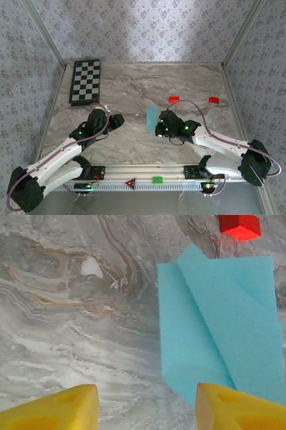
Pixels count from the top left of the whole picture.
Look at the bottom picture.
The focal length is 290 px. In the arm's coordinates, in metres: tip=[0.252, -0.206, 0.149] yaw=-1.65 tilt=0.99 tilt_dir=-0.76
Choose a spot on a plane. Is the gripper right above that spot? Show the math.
Plane: pixel (220, 327)
Going straight down, the gripper lands at: (4, 383)
Error right in the image ≈ 0.134 m
Error up in the image ≈ 0.042 m
Image right, in the arm's axes = (cos(yaw), sin(yaw)) = (cos(-1.65), sin(-1.65)) = (-0.079, -0.997)
Image up, in the arm's axes = (-sin(yaw), cos(yaw)) = (0.997, -0.079)
Move = error right × image right + error up × image up = 0.134 × (-0.079, -0.997) + 0.042 × (0.997, -0.079) = (0.031, -0.137) m
New position = tip + move = (0.252, -0.206) + (0.031, -0.137) = (0.283, -0.343) m
Length of the move = √(0.031² + (-0.137)²) = 0.140 m
Lined up (within 0.02 m)? 0.140 ≥ 0.02, so no
